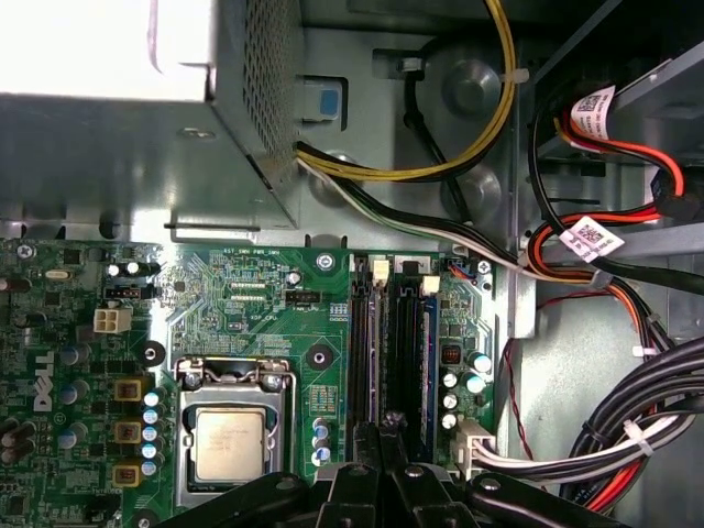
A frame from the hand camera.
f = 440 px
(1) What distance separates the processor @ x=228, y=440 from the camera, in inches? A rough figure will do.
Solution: About 7 in.
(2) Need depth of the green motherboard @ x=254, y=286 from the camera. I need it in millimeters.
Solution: About 197 mm.
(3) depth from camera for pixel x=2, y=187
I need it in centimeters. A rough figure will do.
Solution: About 12 cm.
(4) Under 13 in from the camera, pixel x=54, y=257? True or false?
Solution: True.
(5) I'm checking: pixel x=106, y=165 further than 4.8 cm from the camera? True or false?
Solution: True.
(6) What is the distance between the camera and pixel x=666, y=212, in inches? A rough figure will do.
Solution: About 5 in.
